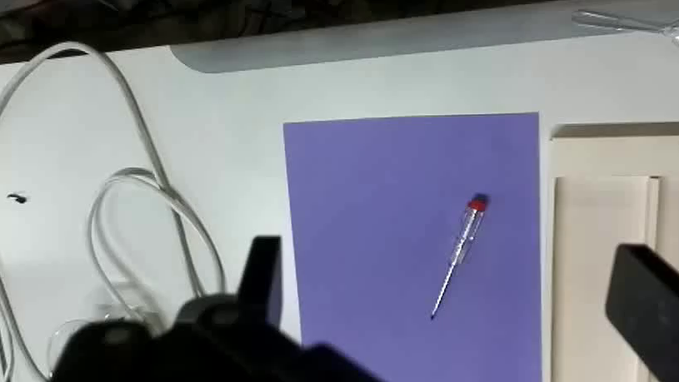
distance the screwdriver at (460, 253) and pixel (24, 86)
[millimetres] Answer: 543 millimetres
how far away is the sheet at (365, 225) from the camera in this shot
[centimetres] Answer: 64.9 centimetres
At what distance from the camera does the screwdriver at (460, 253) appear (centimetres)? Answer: 62.2 centimetres
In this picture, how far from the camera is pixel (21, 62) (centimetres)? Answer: 72.3 centimetres
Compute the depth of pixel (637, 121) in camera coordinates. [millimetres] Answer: 557 millimetres
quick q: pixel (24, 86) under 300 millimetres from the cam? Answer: no
